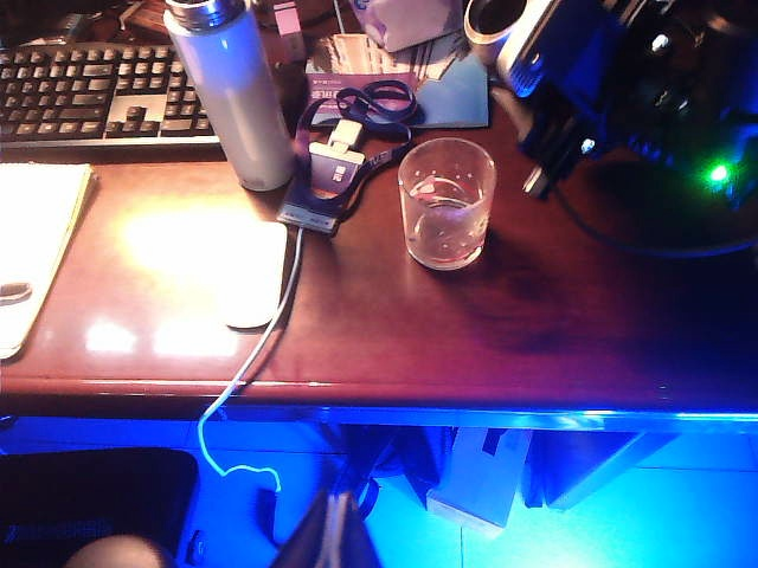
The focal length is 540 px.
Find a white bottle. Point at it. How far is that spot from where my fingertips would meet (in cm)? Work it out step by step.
Where the fingertips would meet: pixel (336, 500), depth: about 9.5 cm
White bottle: pixel (231, 101), depth: about 46.0 cm
Ahead = object depth - fingertip depth = 46.0 - 9.5 = 36.5 cm
Right of the fingertips: about -12.5 cm
Down from the fingertips: about -19.5 cm
Total distance = sqrt(ahead^2 + right^2 + down^2) = sqrt(36.5^2 + (-12.5)^2 + (-19.5)^2) = 43.2 cm
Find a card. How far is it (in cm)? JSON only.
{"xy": [332, 166], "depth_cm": 55.7}
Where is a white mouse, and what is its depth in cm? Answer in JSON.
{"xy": [251, 272], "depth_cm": 49.7}
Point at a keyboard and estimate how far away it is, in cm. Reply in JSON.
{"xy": [95, 95], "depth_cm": 60.0}
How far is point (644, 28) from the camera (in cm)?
33.9
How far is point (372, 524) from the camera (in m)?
1.260
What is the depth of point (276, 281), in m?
0.490
